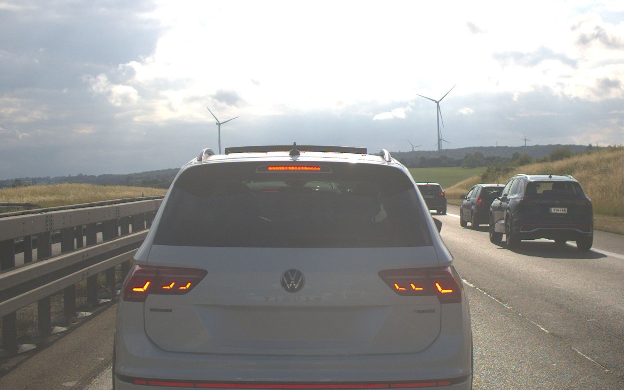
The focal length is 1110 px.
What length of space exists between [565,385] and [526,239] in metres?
16.2

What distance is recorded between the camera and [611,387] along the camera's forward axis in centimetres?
810

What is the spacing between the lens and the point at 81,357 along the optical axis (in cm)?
947

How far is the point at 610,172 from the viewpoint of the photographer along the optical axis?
72.5 meters

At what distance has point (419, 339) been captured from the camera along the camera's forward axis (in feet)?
16.7

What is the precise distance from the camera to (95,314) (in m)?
13.3

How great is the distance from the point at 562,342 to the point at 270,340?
6.02 m

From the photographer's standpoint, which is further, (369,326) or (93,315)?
(93,315)

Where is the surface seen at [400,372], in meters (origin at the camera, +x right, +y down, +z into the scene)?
(0.41, 0.81, 5.00)

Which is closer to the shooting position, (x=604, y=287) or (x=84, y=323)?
(x=84, y=323)

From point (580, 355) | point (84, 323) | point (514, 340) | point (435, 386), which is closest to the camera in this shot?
point (435, 386)

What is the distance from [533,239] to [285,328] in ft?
64.8

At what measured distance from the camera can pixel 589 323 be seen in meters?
11.9

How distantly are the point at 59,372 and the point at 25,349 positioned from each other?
1.45 m

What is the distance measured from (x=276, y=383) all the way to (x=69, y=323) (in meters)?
7.54

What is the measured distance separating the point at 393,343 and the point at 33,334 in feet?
20.3

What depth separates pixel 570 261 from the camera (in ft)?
68.4

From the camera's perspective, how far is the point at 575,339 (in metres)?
10.5

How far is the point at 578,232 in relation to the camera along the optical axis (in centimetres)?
2361

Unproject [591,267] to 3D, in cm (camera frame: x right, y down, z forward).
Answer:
(490, 133, 1940)

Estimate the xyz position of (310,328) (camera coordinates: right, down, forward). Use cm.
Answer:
(0, 63, 517)

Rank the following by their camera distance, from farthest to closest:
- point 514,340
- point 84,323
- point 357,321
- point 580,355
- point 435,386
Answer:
point 84,323
point 514,340
point 580,355
point 357,321
point 435,386

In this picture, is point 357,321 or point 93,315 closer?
point 357,321
